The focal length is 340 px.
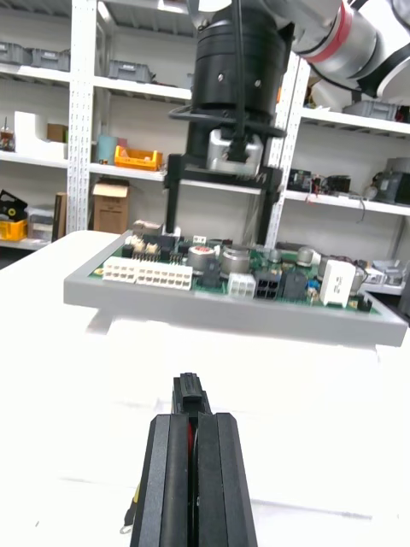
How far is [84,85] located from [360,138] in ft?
7.14

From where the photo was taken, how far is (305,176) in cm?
250.8

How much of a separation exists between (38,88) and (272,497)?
9.826 ft

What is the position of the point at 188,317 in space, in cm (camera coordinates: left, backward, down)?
(0.8, -19.4, 2.6)

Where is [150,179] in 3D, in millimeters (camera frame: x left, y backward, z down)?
(375, -2446, -681)

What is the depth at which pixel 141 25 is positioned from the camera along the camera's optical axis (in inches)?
96.27

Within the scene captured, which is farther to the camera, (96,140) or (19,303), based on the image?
(96,140)

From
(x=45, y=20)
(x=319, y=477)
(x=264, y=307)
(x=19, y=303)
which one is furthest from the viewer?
(x=45, y=20)

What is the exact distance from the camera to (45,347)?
1.279 feet

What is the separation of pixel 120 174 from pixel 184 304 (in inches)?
95.62

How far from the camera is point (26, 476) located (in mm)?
235

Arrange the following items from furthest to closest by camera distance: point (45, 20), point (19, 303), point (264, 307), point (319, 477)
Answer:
point (45, 20)
point (19, 303)
point (319, 477)
point (264, 307)

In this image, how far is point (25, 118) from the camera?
236.2 centimetres

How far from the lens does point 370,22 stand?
1.341ft

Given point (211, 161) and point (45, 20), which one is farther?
point (45, 20)

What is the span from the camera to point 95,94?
91.53 inches

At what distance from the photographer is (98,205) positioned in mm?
2503

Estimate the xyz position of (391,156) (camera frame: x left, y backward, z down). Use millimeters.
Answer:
(-1601, -2806, -976)

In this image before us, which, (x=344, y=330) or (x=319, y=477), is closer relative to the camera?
(x=344, y=330)

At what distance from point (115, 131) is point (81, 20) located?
73.7cm

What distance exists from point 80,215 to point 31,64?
3.419 feet

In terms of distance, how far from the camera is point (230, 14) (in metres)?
0.30

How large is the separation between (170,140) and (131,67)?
0.60 metres
